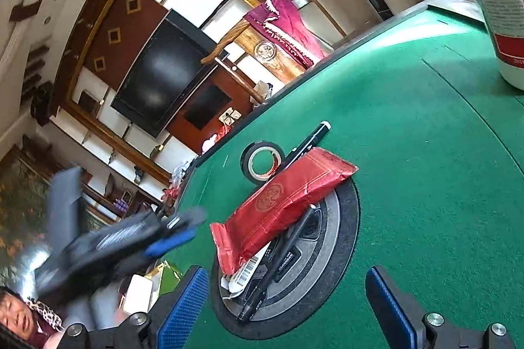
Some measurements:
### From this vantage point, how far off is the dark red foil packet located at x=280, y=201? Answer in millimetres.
248 millimetres

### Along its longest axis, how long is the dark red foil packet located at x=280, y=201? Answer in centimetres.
16.7 centimetres

